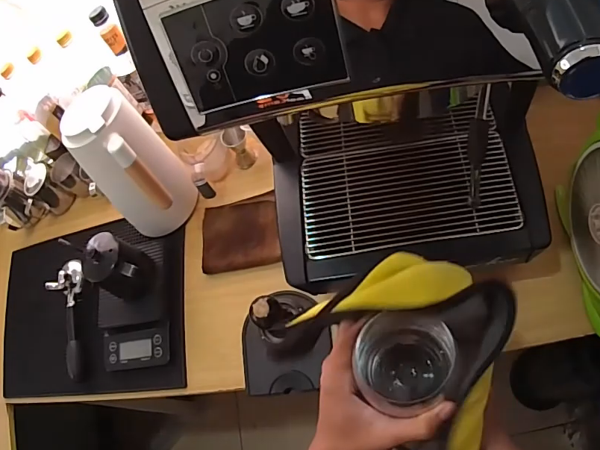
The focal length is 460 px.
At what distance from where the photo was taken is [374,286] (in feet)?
0.905

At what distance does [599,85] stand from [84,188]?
0.844 m

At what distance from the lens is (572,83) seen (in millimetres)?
177

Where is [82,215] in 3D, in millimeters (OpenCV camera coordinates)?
(-416, -28, 802)

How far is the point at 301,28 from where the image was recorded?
0.232 m

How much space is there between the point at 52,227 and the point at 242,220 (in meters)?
0.424

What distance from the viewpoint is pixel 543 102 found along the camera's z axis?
0.674 meters

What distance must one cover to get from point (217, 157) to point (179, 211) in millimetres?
104

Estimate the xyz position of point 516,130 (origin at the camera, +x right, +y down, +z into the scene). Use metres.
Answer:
(0.252, -0.119, 0.496)

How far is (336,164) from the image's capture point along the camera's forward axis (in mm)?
560

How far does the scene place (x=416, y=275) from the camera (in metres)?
0.276

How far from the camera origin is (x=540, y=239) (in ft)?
1.502

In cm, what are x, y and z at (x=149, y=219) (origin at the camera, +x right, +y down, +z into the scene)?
(-24.9, -1.4, 72.6)

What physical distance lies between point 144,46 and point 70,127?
14.95 inches

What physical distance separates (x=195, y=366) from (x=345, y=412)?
1.200 ft

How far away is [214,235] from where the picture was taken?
0.707 metres

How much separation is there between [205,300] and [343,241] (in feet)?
0.877

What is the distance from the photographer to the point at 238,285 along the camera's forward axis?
670 mm
